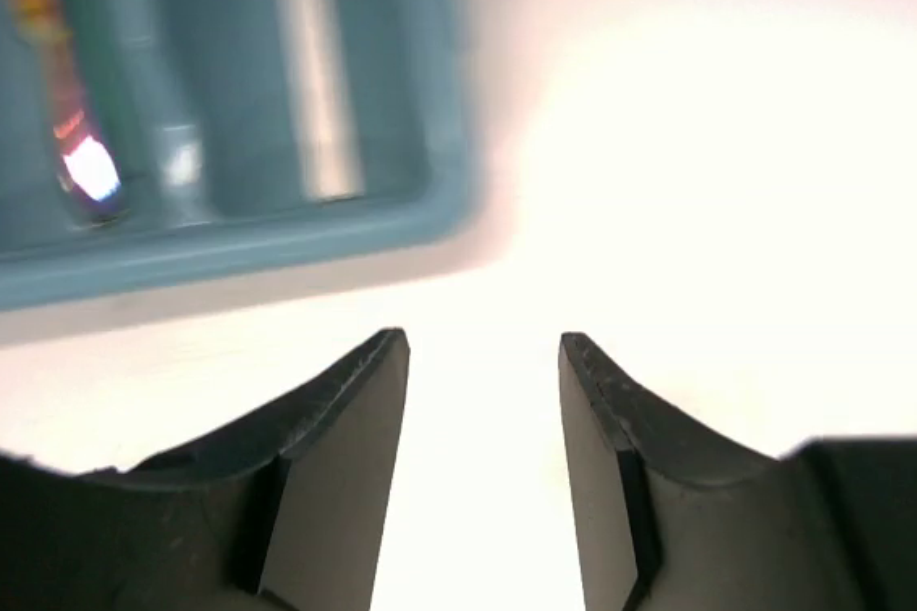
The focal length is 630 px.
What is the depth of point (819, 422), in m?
0.395
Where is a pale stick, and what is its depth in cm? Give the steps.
Location: (309, 67)
Edges: (283, 38), (339, 29)
Span in the image = √((339 − 283)² + (38 − 29)²) = 57 px
True span ≈ 3.0 cm
Distance from the camera = focal length × true span / span in the image = 630 × 3.0 / 57 = 33.2 cm
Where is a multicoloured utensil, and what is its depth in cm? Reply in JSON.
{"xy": [44, 49], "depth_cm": 31.9}
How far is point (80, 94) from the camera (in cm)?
32.3
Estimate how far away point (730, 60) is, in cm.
38.2
